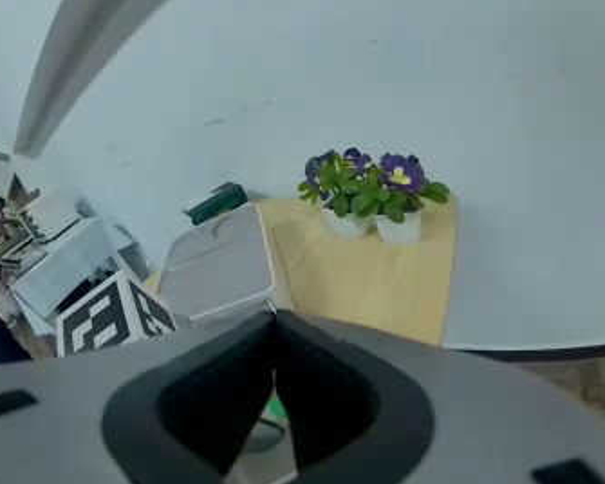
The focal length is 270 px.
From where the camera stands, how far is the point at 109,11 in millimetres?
490

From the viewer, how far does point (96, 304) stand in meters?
0.15

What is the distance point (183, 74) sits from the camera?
1.855ft

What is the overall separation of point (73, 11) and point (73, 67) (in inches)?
15.74

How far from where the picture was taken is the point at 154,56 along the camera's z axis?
0.56 meters

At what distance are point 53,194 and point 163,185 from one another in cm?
110.5

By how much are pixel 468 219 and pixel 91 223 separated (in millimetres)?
1701

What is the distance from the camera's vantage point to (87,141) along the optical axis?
3.296 ft

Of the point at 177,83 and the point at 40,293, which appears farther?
the point at 40,293

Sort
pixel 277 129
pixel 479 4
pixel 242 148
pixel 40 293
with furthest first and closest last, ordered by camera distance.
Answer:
pixel 40 293
pixel 242 148
pixel 277 129
pixel 479 4

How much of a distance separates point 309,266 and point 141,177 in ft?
2.89

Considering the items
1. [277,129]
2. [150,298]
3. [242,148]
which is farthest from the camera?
[242,148]

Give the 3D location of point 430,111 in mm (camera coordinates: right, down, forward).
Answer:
(235, -223, 428)

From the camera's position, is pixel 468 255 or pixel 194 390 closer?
pixel 194 390

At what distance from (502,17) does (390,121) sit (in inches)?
10.37

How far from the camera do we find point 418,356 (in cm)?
8.3

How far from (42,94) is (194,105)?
1.02 meters

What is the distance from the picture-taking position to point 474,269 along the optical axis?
63.1 centimetres

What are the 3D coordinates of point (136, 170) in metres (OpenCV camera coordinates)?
(-0.673, -0.267, 0.957)

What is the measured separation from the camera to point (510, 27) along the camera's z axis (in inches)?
11.15

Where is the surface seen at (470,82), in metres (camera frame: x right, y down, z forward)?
(0.288, -0.250, 0.367)

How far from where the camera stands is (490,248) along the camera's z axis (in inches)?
22.52

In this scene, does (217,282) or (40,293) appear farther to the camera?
(40,293)
